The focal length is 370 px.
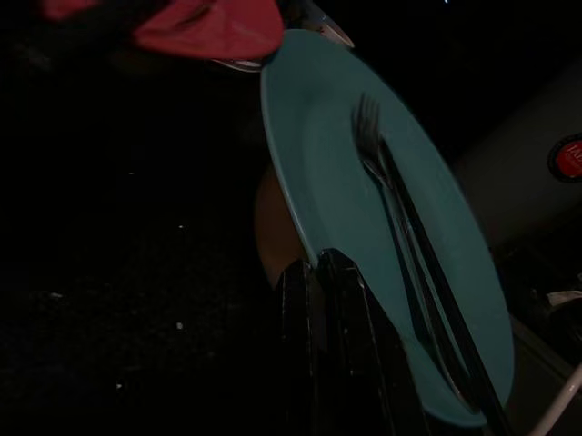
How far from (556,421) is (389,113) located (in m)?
0.367

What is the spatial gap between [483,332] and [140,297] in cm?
16.2

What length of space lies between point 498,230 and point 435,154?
21.8cm

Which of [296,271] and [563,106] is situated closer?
[296,271]

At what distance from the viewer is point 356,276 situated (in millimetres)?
93

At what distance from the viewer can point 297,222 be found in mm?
117

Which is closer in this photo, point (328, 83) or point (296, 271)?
point (296, 271)

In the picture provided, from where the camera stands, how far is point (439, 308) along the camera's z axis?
0.567 feet

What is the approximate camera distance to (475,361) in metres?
0.152

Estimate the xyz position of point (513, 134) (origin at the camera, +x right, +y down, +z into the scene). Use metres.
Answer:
(0.233, -0.086, 0.391)

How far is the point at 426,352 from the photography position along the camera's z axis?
0.503ft

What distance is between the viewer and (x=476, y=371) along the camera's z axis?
0.487 feet

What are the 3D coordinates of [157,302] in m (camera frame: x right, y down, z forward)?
(-0.057, 0.036, 0.156)

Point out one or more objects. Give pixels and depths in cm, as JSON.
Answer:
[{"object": "blue plate", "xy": [317, 164], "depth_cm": 17.9}]

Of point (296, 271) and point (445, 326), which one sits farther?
point (445, 326)

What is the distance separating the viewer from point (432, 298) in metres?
0.177

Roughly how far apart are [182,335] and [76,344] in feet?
0.129

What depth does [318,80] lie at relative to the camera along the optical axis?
7.65 inches
